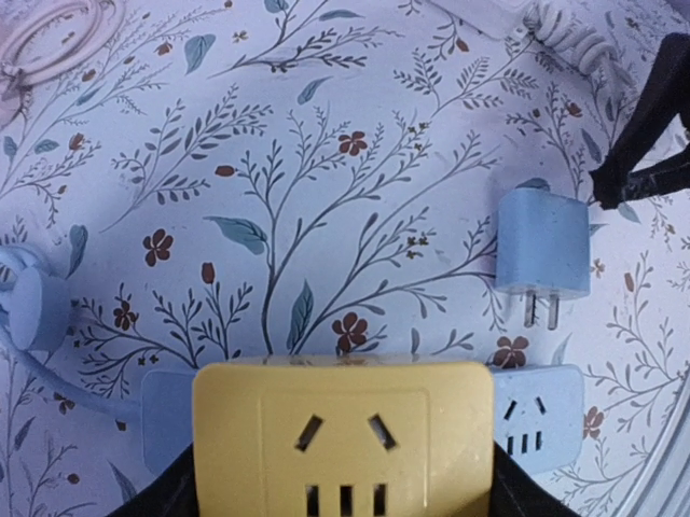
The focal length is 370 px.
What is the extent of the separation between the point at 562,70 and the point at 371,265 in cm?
18.6

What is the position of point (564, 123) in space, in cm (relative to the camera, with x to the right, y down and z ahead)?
(13.1, -7.7, 18.1)

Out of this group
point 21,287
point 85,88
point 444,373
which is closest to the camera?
point 444,373

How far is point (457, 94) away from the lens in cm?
18.1

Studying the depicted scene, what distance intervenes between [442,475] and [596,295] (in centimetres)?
14.9

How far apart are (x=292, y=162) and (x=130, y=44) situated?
15.0cm

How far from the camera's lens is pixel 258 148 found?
0.169 meters

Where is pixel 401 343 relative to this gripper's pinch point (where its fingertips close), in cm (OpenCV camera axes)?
(2.4, -1.4, 5.6)

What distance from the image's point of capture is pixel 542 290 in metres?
0.136

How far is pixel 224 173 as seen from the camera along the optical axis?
165 mm

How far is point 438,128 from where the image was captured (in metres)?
0.175

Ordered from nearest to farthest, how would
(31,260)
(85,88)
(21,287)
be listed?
1. (21,287)
2. (31,260)
3. (85,88)

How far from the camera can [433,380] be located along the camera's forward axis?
6.5 cm

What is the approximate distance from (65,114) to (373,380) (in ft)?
0.775

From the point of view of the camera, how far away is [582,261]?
0.438ft

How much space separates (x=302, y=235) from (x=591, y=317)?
14.8cm

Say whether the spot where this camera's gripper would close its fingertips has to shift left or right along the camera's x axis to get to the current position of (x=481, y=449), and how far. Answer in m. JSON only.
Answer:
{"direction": "right", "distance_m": 0.027}

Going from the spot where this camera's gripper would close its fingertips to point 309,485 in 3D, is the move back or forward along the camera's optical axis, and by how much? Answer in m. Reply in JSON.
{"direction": "back", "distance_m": 0.035}

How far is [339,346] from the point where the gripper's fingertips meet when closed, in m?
0.057

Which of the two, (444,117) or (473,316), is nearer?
(473,316)

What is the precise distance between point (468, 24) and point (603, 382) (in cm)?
22.6

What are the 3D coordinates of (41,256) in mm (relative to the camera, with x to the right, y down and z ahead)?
(-161, 2, 152)

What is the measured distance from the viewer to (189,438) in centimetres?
11.2

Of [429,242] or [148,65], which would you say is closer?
[429,242]

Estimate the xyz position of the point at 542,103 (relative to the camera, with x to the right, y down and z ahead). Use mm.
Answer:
(119, -89, 184)

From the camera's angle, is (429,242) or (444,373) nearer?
(444,373)

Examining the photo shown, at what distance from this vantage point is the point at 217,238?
158 mm
